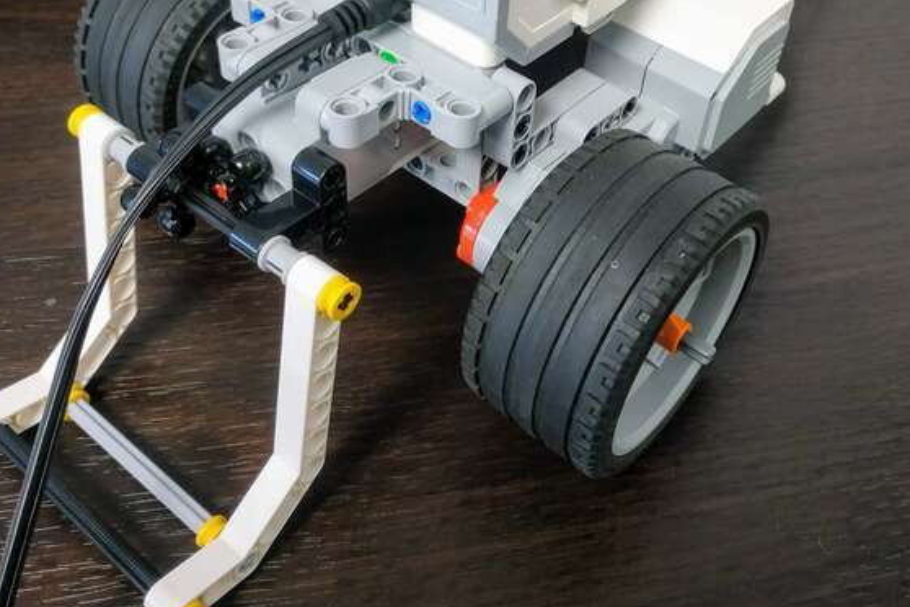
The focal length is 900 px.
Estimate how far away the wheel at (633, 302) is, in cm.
19.9
